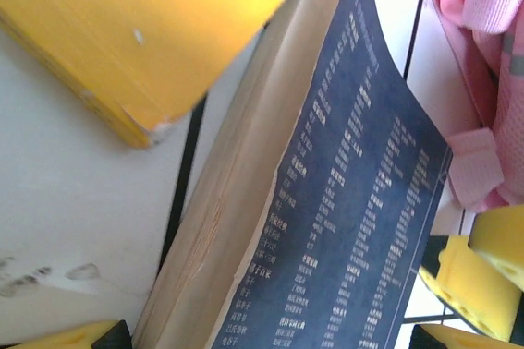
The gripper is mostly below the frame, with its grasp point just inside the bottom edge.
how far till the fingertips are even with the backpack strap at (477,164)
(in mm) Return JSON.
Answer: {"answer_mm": 130}
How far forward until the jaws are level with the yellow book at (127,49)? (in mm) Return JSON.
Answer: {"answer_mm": 12}
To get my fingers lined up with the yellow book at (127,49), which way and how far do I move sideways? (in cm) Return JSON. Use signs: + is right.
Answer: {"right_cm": -2.9}
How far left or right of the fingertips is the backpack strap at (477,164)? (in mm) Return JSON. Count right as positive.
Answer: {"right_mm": 120}
